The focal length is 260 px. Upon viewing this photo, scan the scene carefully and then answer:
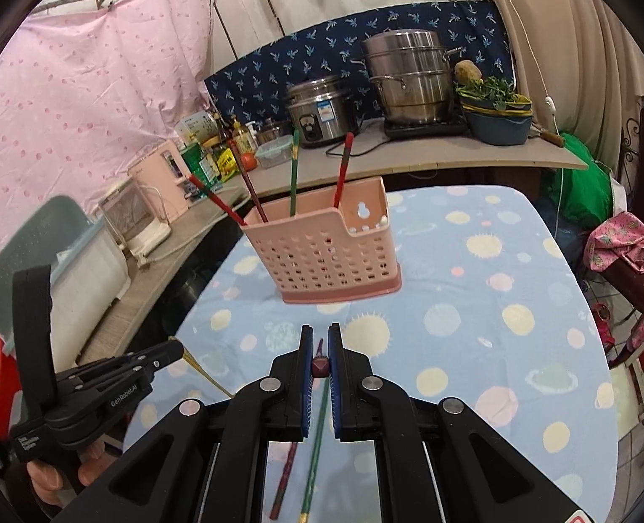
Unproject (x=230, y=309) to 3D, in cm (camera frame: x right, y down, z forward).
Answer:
(-16.3, 8.5, 44.1)

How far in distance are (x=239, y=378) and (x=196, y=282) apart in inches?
18.94

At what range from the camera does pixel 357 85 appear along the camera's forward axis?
0.963 m

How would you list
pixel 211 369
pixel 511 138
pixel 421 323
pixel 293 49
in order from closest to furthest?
pixel 421 323
pixel 211 369
pixel 511 138
pixel 293 49

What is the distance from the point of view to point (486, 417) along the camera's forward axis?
18.5 centimetres

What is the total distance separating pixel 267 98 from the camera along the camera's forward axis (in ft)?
3.552

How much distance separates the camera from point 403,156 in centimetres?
64.7

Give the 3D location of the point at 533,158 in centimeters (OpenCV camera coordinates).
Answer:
(56.2, -28.1, 48.1)

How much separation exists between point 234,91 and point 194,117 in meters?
0.240

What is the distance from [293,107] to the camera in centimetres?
83.5

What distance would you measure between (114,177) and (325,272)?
0.854m

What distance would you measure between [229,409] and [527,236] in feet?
1.548

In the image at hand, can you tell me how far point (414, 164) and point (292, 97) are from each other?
54.5cm

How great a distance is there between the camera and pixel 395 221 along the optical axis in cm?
48.2

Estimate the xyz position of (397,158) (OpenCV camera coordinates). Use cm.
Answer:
(20.4, -28.0, 64.5)

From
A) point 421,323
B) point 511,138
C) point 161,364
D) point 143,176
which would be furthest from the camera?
point 143,176

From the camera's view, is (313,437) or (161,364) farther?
(313,437)

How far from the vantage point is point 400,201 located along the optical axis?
53.2 centimetres

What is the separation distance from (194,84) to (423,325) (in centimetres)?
137.0

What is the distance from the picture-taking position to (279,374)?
85 millimetres

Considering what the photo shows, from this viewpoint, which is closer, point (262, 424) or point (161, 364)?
point (262, 424)

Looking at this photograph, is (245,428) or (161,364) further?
(161,364)

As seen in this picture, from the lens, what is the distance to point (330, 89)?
0.786 metres
